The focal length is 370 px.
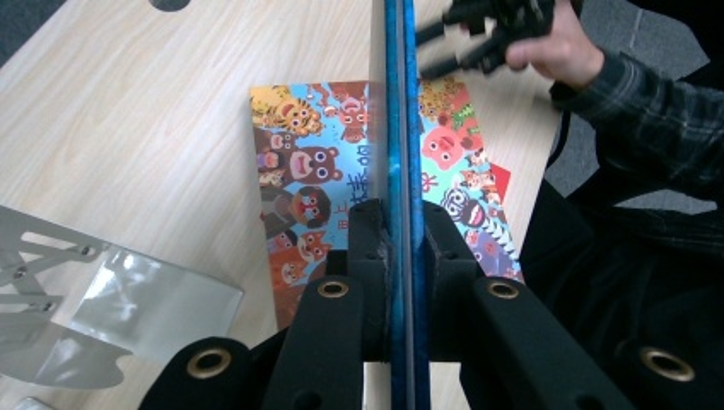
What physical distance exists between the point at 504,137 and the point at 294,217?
29.1 centimetres

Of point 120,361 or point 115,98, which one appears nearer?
point 120,361

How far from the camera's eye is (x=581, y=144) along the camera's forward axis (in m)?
1.381

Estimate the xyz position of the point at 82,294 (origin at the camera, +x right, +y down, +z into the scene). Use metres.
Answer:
(-0.262, 0.084, 0.344)

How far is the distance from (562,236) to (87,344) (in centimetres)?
58.6

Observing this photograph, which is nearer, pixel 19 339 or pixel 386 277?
pixel 386 277

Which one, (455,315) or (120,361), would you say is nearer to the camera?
(455,315)

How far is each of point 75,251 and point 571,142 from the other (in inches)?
59.02

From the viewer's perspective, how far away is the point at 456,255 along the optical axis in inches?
3.07

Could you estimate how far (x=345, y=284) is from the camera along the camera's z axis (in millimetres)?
73

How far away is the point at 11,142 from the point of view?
0.372m

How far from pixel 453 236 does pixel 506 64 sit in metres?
0.339

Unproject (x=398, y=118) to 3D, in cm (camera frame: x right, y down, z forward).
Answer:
(1.0, -2.3, 9.7)

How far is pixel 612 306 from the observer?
0.438m

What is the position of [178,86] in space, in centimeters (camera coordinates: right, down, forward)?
(-20.9, -13.5, 41.9)

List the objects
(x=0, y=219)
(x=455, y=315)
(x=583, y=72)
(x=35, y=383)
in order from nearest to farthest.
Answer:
1. (x=455, y=315)
2. (x=0, y=219)
3. (x=35, y=383)
4. (x=583, y=72)

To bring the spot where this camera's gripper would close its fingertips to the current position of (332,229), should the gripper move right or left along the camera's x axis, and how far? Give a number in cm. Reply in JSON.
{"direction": "left", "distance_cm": 3.9}

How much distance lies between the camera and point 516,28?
0.355 metres

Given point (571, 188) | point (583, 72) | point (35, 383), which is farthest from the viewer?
point (571, 188)

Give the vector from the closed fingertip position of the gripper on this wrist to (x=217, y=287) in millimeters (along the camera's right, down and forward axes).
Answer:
(-153, 75, 254)

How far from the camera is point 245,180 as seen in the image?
0.404 meters

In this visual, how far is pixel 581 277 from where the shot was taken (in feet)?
1.606

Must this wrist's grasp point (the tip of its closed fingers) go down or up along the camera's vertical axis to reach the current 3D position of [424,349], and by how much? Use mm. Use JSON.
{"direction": "down", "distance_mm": 22}

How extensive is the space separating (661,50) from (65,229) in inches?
81.07

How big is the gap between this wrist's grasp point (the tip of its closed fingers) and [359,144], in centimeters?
29.9

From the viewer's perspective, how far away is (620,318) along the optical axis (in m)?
0.425

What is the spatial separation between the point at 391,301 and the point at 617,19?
1978 mm
